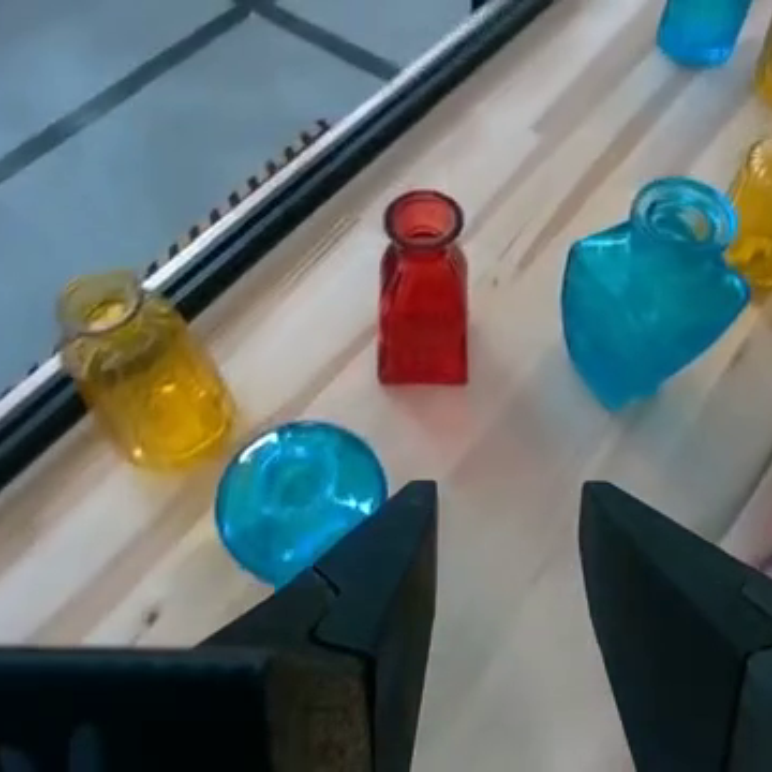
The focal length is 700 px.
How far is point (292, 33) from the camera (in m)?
1.940
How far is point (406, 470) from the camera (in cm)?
37.4
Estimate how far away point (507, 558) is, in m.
0.351
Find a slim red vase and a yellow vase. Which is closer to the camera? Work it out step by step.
Slim red vase: pixel (423, 277), depth ≈ 33.6 cm
Yellow vase: pixel (138, 363), depth ≈ 30.5 cm
Compare the depths: 30.5 < 33.6
Closer to the camera: yellow vase
